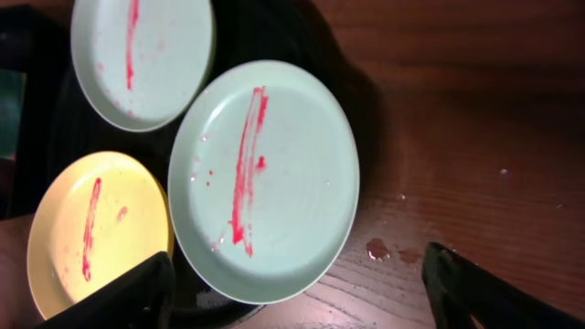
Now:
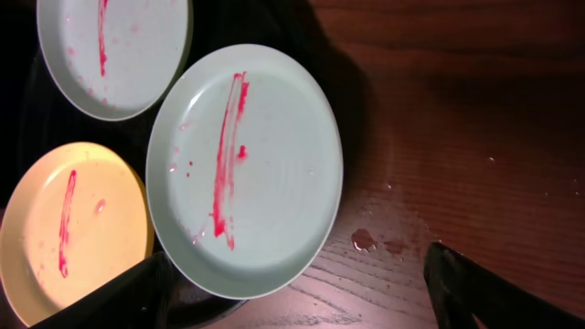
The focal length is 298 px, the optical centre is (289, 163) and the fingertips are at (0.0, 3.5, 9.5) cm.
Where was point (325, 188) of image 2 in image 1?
[341, 199]
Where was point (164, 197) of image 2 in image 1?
[184, 205]
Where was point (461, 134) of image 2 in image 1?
[474, 147]
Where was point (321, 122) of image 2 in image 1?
[338, 135]
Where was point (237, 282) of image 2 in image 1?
[255, 288]
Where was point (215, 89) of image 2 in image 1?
[235, 102]
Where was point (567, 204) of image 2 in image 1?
[581, 216]
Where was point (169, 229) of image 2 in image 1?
[189, 237]
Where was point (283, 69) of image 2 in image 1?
[302, 85]
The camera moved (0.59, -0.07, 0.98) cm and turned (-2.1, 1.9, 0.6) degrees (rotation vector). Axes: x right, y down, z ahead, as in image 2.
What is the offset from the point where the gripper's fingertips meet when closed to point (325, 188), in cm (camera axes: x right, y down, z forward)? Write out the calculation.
Same point in image 1: (341, 199)
Lens distortion: small
Without the rotation = (341, 199) rotated by (2.1, -1.9, -0.6) degrees = (331, 187)
Parallax in x = 331 − 325 = 6 px, too small to triangulate
Depth ≈ 19.7 cm
Right of the camera = (x − centre x) × depth / focal length = (325 − 289) × 19.7 / 298 = 2.4 cm
Down from the camera = (y − centre y) × depth / focal length = (188 − 163) × 19.7 / 298 = 1.7 cm
Offset = (right, down, depth) − fingertips = (2.4, 1.7, 19.7) − (0.0, 3.5, 9.5) = (2.4, -1.8, 10.2) cm
Would the fingertips close on that exact spot? no
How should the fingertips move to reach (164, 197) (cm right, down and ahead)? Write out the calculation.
Same point in image 1: (184, 205)
Lens distortion: small, but there's too little parallax to triangulate reliably
Depth ≈ 26.2 cm
Right of the camera ≈ -11.1 cm
Down from the camera ≈ 3.1 cm
Offset = (right, down, depth) − fingertips = (-11.1, 3.1, 26.2) − (0.0, 3.5, 9.5) = (-11.1, -0.4, 16.7) cm
Would the fingertips close on that exact spot? no
